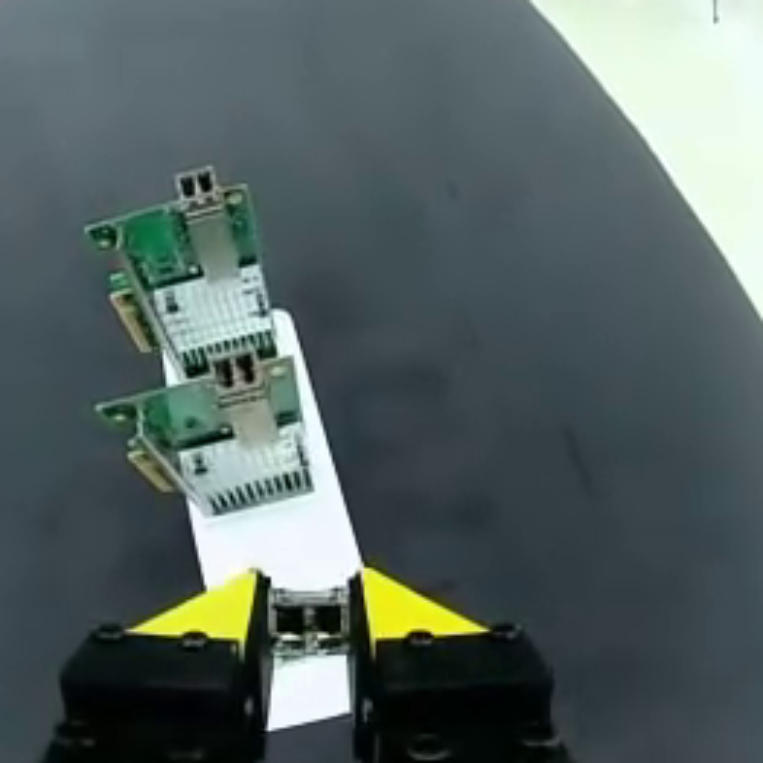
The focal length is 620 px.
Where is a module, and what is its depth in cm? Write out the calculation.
Pixel: (184, 281)
Endpoints: (112, 297), (260, 255)
Apparent span = sqrt((260 - 112)**2 + (297 - 255)**2) = 154 px
True span ~ 6.6 cm
Distance from the camera = focal length * true span / apparent span = 620 * 6.6 / 154 = 26.6 cm
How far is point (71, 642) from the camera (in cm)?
28.1
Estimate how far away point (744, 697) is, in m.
0.24
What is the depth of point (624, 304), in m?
0.36
